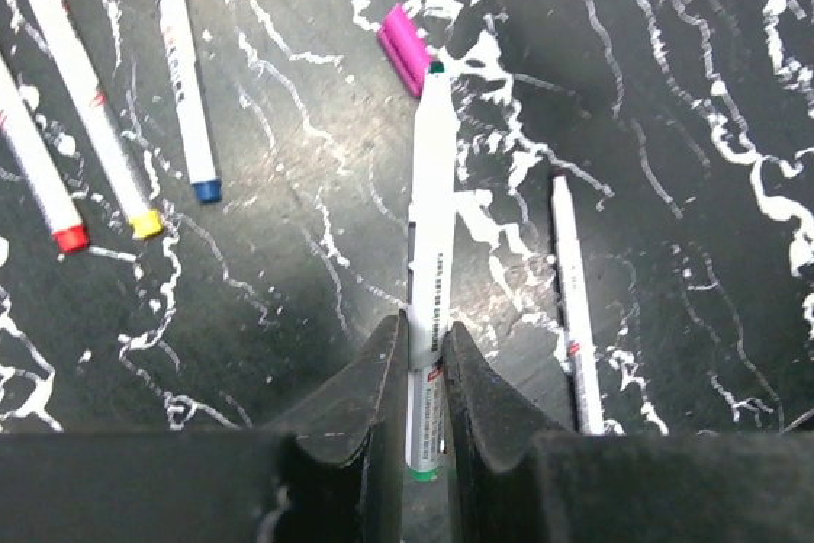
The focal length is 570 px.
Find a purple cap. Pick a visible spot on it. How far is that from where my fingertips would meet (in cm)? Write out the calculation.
Where the fingertips would meet: at (425, 334), depth ≈ 14.9 cm
Purple cap: at (405, 47), depth ≈ 23.5 cm
Ahead = object depth − fingertip depth = 23.5 − 14.9 = 8.6 cm
Right of the fingertips ≈ -0.9 cm
Down from the fingertips ≈ -10.8 cm
Total distance = √(ahead² + right² + down²) = √(8.6² + (-0.9)² + (-10.8)²) = 13.8 cm
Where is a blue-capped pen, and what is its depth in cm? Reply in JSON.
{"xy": [167, 3], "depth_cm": 21.4}
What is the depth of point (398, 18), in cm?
23.4
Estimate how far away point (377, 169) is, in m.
0.244
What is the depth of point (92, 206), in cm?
22.0
